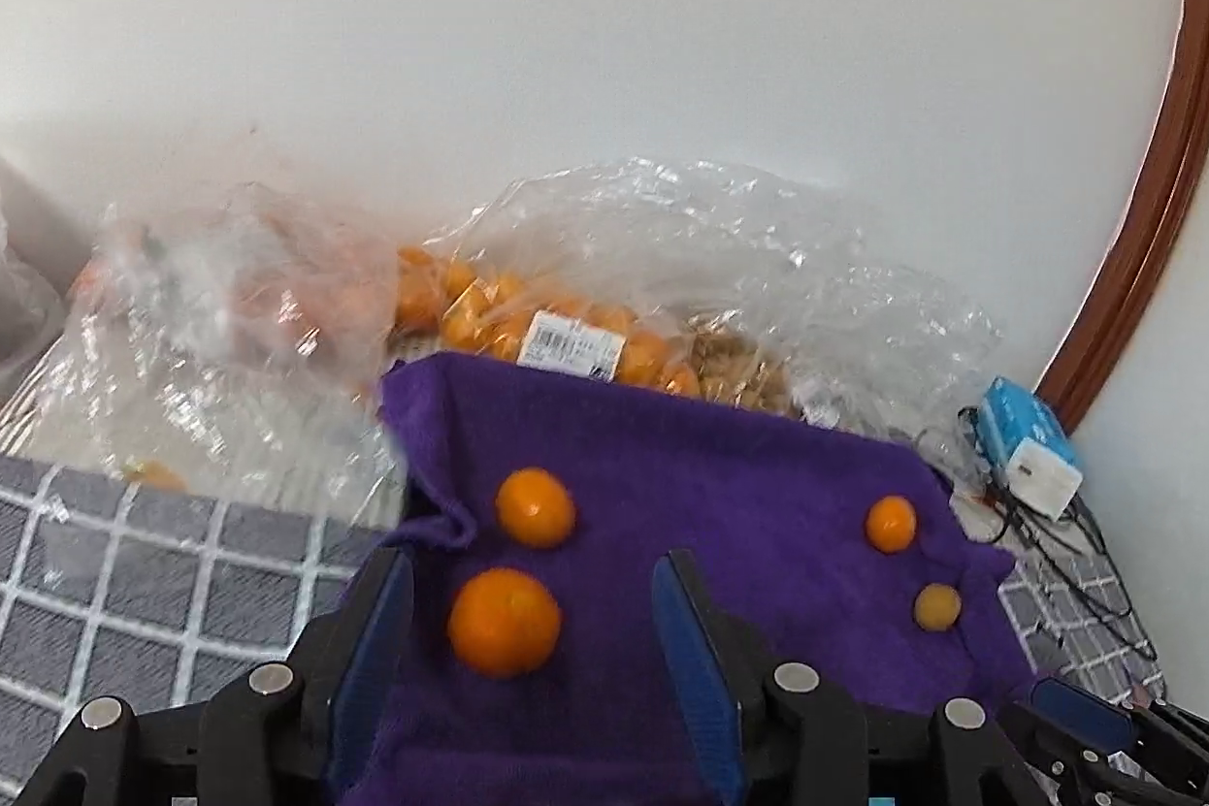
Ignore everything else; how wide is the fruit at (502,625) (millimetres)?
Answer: It measures about 38 mm.
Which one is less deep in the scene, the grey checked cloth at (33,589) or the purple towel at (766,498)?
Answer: The grey checked cloth is closer to the camera.
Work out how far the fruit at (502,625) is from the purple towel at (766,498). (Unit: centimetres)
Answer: Somewhere around 19.3 cm.
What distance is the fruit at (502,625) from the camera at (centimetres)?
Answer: Depth: 19.4 cm.
